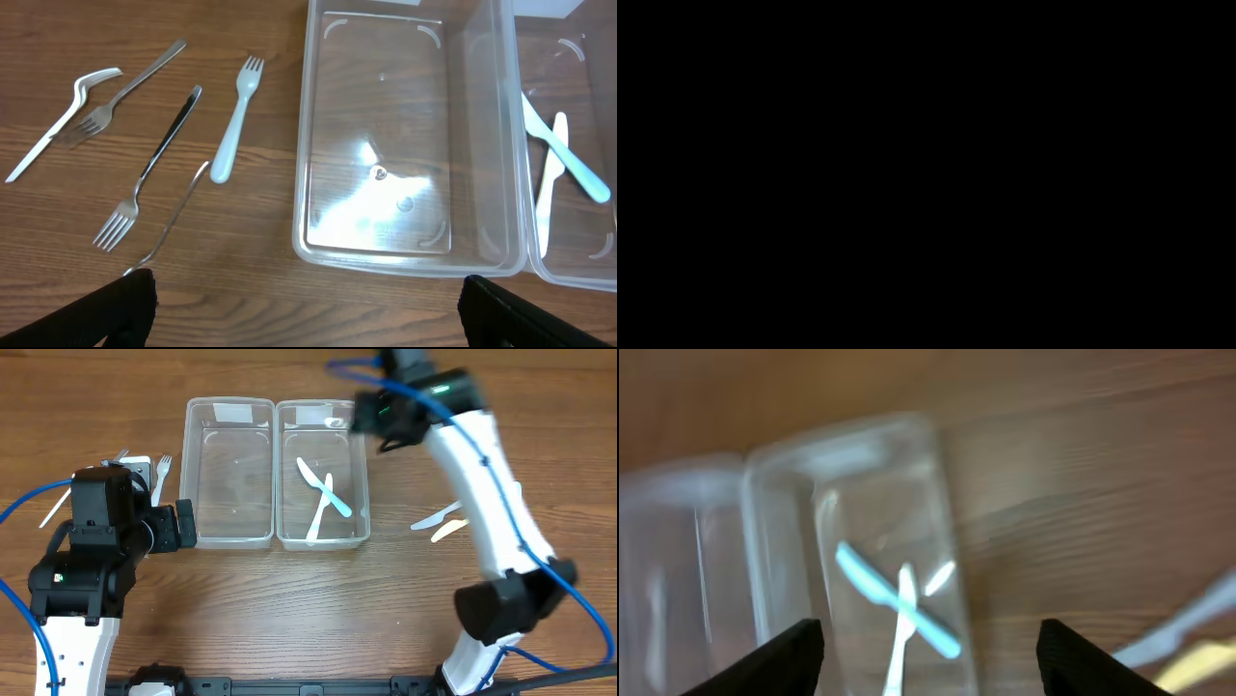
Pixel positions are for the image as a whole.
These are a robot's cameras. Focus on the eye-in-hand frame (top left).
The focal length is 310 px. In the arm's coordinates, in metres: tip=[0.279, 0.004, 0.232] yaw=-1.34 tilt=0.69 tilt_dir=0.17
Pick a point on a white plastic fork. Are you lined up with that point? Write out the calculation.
White plastic fork: at (236, 119)
Going straight down, the gripper lands at: (298, 259)
Offset right in the picture ~ -0.073 m
Offset up in the picture ~ 0.154 m
Picture right, in the arm's axes = (cos(yaw), sin(yaw)) = (cos(-1.34), sin(-1.34)) = (0.229, -0.973)
Picture up, in the arm's axes = (-sin(yaw), cos(yaw)) = (0.973, 0.229)
Move = offset right * picture right + offset up * picture up = -0.073 * (0.229, -0.973) + 0.154 * (0.973, 0.229) = (0.133, 0.106) m
Target = tip + move = (0.279, 0.004) + (0.133, 0.106) = (0.412, 0.110) m
Length of the move = sqrt(0.133**2 + 0.106**2) = 0.170 m
Lined up (within 0.02 m)? 0.170 >= 0.02, so no
